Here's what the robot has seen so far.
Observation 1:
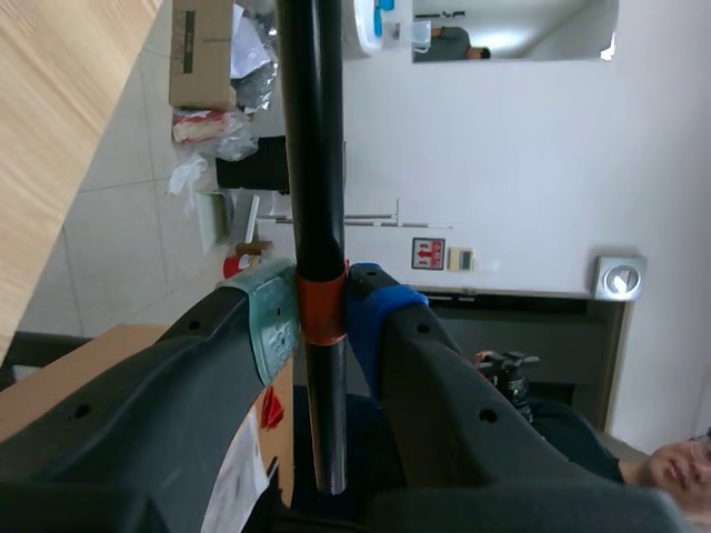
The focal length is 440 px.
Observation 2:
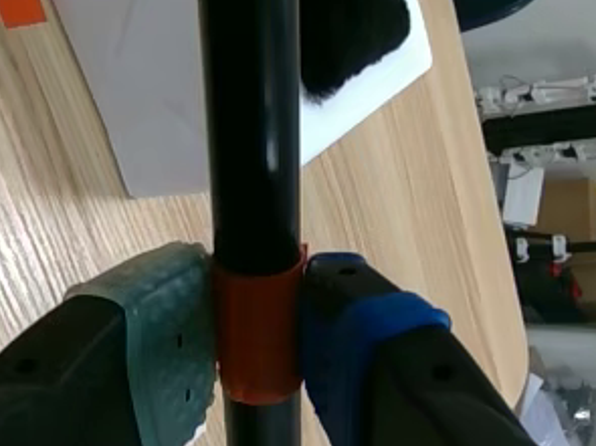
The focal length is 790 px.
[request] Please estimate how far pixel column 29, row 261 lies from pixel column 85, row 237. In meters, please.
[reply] 0.03
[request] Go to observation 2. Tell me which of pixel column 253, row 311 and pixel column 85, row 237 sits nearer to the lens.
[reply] pixel column 253, row 311
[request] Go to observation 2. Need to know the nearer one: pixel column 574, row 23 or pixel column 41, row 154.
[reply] pixel column 41, row 154
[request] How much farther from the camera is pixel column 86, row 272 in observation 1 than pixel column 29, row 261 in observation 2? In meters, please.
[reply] 1.05
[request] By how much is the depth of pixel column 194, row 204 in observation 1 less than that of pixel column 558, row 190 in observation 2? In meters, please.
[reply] 0.37
